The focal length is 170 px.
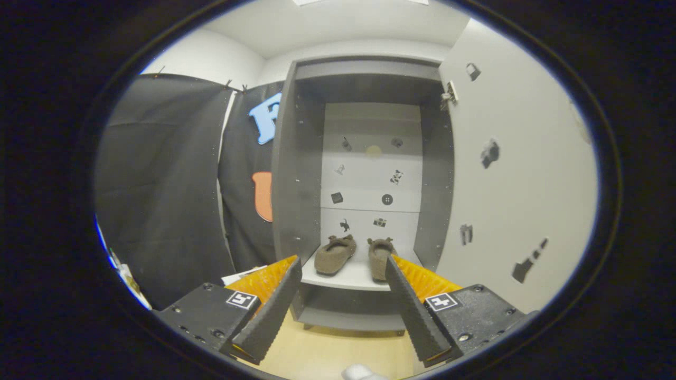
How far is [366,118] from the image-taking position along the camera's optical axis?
1.827 ft

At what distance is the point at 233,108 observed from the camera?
856 mm

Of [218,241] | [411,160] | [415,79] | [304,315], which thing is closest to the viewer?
[415,79]

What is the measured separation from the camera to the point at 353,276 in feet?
1.326

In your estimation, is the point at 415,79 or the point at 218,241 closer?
the point at 415,79

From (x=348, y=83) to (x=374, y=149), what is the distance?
27.0 cm

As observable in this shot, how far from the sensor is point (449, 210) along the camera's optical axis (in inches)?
12.39

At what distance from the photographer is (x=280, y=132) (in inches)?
12.27

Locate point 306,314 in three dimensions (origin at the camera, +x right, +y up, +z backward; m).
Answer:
(-0.113, -0.422, -0.411)

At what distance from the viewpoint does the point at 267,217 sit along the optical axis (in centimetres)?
83.7

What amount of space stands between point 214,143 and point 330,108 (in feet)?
2.486

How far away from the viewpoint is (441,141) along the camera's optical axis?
14.04 inches

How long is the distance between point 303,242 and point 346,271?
149 mm

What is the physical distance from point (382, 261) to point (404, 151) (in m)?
0.411

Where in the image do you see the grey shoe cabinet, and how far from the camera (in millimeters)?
(298, 174), 414 millimeters

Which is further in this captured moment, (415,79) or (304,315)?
(304,315)

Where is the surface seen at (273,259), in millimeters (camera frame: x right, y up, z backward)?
(-375, -390, -834)

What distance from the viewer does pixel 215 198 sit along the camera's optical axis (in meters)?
0.816
